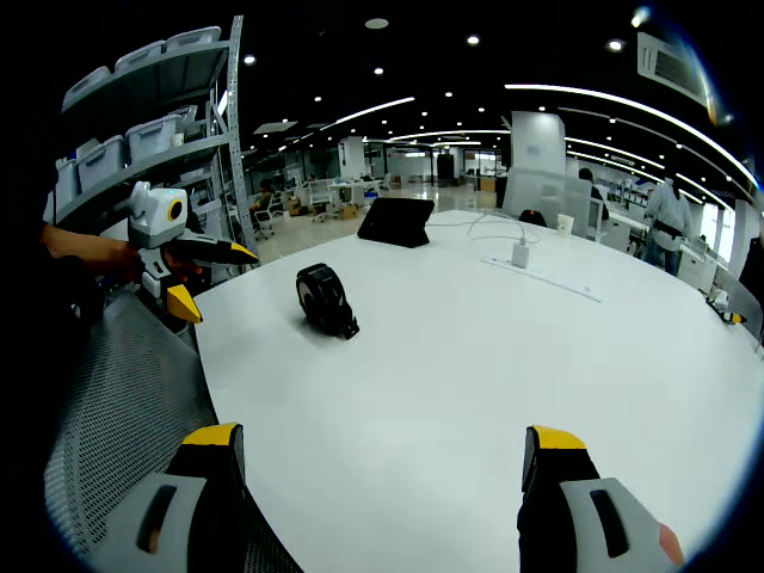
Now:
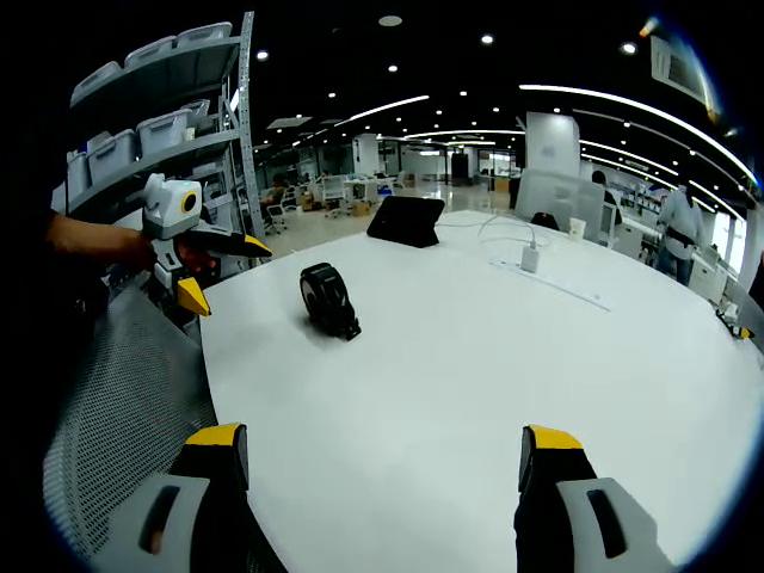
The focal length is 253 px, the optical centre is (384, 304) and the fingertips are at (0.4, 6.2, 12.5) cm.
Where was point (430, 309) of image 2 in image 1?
[425, 307]
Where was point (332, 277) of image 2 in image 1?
[329, 277]
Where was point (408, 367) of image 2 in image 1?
[408, 363]
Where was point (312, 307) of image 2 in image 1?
[308, 307]
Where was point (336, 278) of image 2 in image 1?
[333, 278]
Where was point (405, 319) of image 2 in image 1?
[401, 317]
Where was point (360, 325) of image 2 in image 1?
[358, 324]
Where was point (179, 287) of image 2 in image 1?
[169, 294]
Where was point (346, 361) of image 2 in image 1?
[344, 360]
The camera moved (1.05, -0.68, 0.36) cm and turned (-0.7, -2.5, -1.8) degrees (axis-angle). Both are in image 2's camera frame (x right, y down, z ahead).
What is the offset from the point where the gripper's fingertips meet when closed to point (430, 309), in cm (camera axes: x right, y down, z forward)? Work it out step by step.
In image 1: (425, 307)
Lens distortion: small
With the camera's turn undone = (425, 307) rotated by (0.7, 2.5, 1.8) degrees = (436, 305)
Parallax in x = 436 − 430 = 6 px, too small to triangulate
Depth by eye ≈ 37.8 cm
Right of the camera = (x − centre x) × depth ÷ focal length = (430 − 384) × 37.8 ÷ 253 = 6.9 cm
Down from the camera = (y − centre y) × depth ÷ focal length = (309 − 304) × 37.8 ÷ 253 = 0.7 cm
Offset = (right, down, depth) − fingertips = (6.9, 0.7, 37.8) − (0.4, 6.2, 12.5) = (6.5, -5.5, 25.3) cm
Between the fingers? no
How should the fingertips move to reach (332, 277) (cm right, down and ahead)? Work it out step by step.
In image 1: (329, 277)
Lens distortion: small
With the camera's turn undone = (329, 277) rotated by (0.7, 2.5, 1.8) degrees = (341, 273)
Parallax in x = 341 − 332 = 9 px, too small to triangulate
Depth by eye ≈ 32.0 cm
Right of the camera = (x − centre x) × depth ÷ focal length = (332 − 384) × 32.0 ÷ 253 = -6.6 cm
Down from the camera = (y − centre y) × depth ÷ focal length = (277 − 304) × 32.0 ÷ 253 = -3.4 cm
Offset = (right, down, depth) − fingertips = (-6.6, -3.4, 32.0) − (0.4, 6.2, 12.5) = (-7.0, -9.6, 19.5) cm
Between the fingers? no
